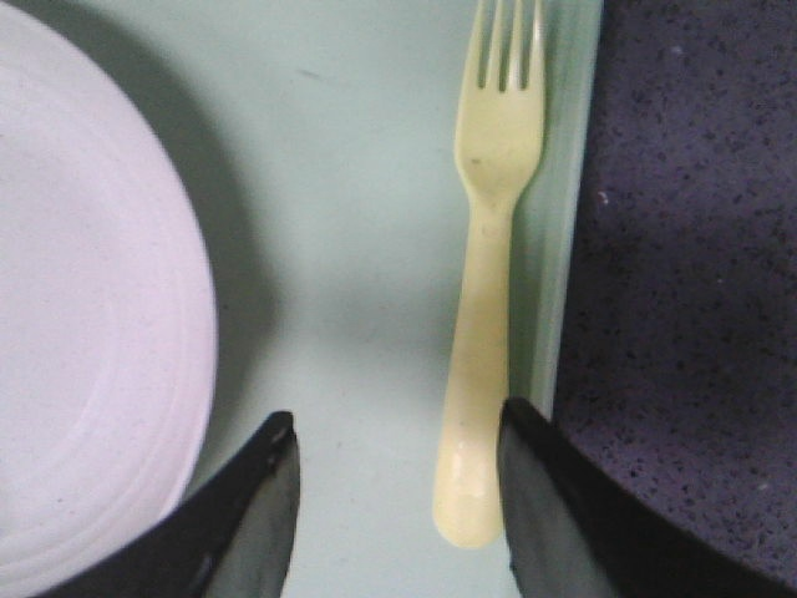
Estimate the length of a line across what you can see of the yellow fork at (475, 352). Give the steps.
Physical size ≈ 14.8 cm
Opposite edges: (456, 544), (507, 54)
Size in the image = √((507 - 456)² + (544 - 54)²) = 493 px
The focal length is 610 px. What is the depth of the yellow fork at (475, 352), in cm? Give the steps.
Depth = focal length × physical size / size in the image = 610 × 14.8 / 493 = 18.3 cm
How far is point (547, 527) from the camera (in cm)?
8.6
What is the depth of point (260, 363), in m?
0.193
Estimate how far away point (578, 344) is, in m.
0.187
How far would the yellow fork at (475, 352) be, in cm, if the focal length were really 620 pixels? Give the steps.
Depth = focal length × physical size / size in the image = 620 × 14.8 / 493 = 18.6 cm
